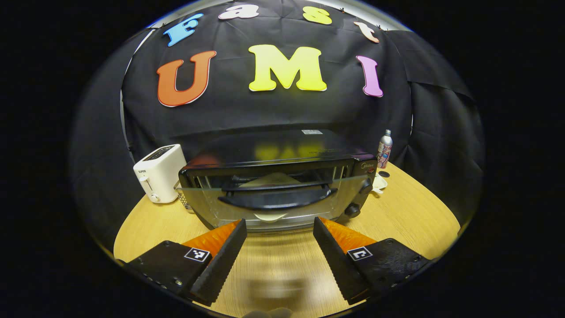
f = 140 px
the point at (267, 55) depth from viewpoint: 43.7 centimetres
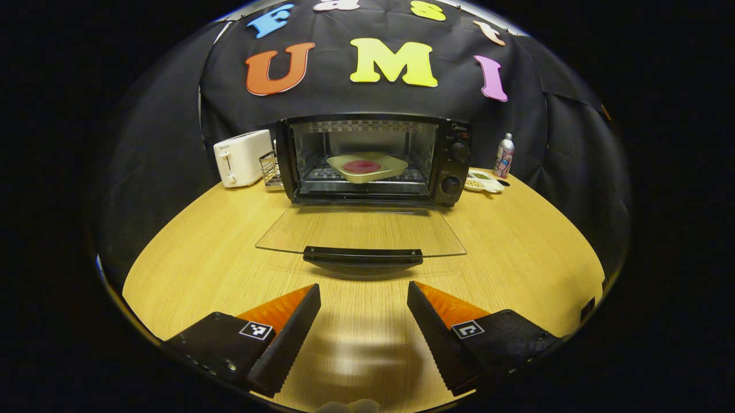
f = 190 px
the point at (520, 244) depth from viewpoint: 23.8 centimetres
